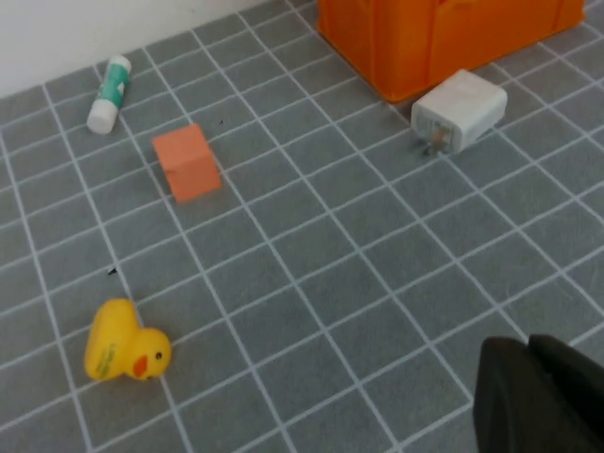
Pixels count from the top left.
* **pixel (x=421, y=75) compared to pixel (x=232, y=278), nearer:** pixel (x=232, y=278)
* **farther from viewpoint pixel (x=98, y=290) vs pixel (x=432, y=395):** pixel (x=98, y=290)
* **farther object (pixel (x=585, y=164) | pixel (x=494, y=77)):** pixel (x=494, y=77)
